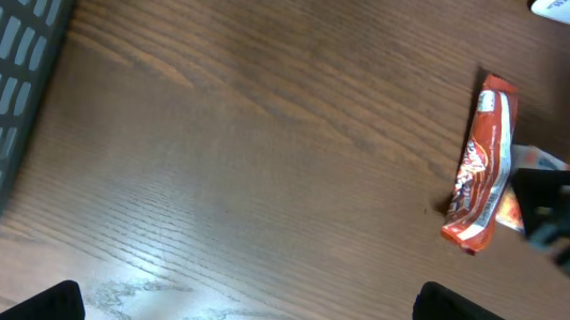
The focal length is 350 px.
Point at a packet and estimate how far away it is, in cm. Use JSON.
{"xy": [483, 172], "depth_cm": 32.5}
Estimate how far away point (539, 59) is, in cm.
34.7
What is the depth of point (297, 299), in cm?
34.9
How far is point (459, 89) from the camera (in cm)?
34.3
